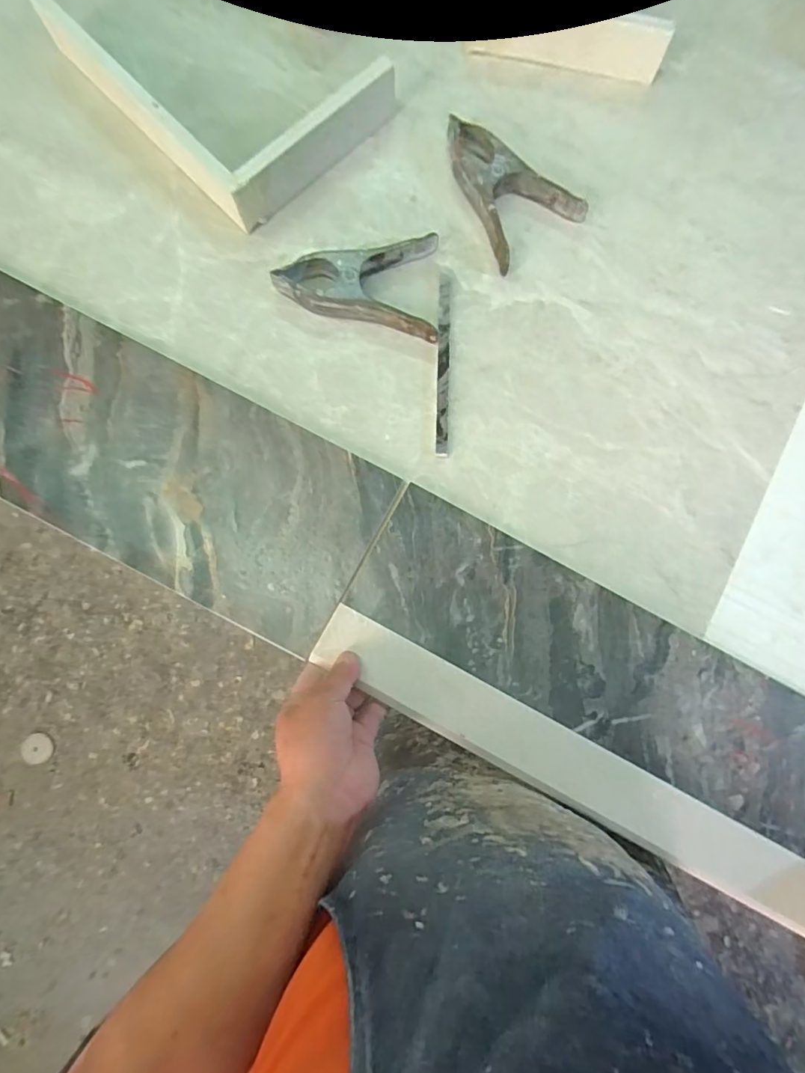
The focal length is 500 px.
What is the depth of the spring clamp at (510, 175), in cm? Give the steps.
Edge pixels: (449, 116), (584, 220)
Physical size ≈ 17.5 cm
Size in pixels = √((584 − 449)² + (220 − 116)²) = 170 px
Depth = focal length × physical size / size in pixels = 500 × 17.5 / 170 = 51.5 cm
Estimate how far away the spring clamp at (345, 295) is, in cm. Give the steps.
Edge pixels: (271, 271), (436, 342)
Physical size ≈ 17.7 cm
Size in pixels = √((436 − 271)² + (342 − 271)²) = 180 px
Depth = focal length × physical size / size in pixels = 500 × 17.7 / 180 = 49.2 cm
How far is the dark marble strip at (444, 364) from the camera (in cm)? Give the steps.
Edge pixels: (445, 271), (441, 457)
Physical size ≈ 18.5 cm
Size in pixels = √((445 − 441)² + (457 − 271)²) = 186 px
Depth = focal length × physical size / size in pixels = 500 × 18.5 / 186 = 49.7 cm
